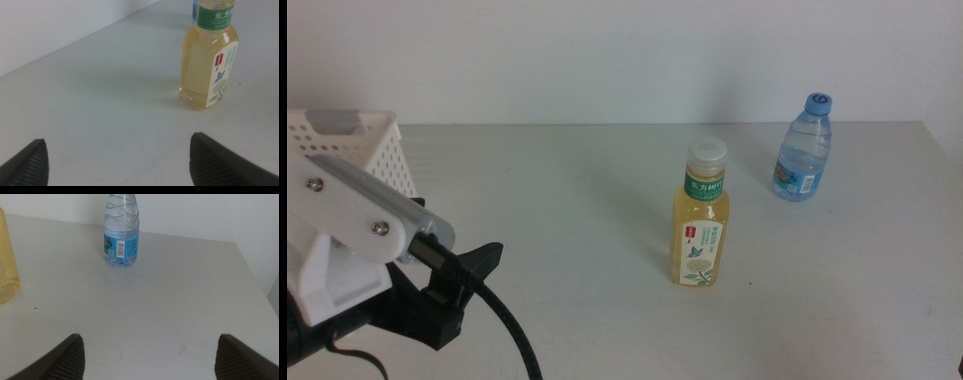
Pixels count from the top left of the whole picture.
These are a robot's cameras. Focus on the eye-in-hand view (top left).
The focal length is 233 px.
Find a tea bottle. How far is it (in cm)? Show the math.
Position in the image: (209, 59)
Opposite edges: (183, 46), (234, 59)
Span in the image = √((234 - 183)² + (59 - 46)²) = 53 px
Actual span ≈ 6.8 cm
Distance = focal length · actual span / span in the image = 233 · 6.8 / 53 = 29.9 cm
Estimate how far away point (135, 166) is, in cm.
34.1
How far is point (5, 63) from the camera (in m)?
0.539
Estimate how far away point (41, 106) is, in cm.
45.7
